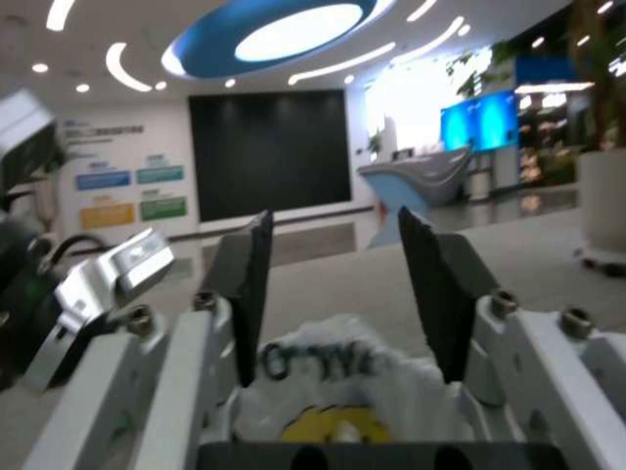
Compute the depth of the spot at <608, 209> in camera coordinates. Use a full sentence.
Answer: The estimated depth of the spot at <608, 209> from the camera is 1.47 meters.
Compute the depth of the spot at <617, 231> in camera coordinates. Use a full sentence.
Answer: The estimated depth of the spot at <617, 231> from the camera is 1.45 meters.
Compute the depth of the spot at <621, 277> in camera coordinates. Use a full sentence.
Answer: The estimated depth of the spot at <621, 277> from the camera is 1.45 meters.
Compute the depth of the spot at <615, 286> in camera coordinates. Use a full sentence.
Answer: The estimated depth of the spot at <615, 286> from the camera is 1.37 meters.
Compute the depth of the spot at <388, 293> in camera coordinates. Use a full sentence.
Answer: The estimated depth of the spot at <388, 293> from the camera is 1.73 meters.
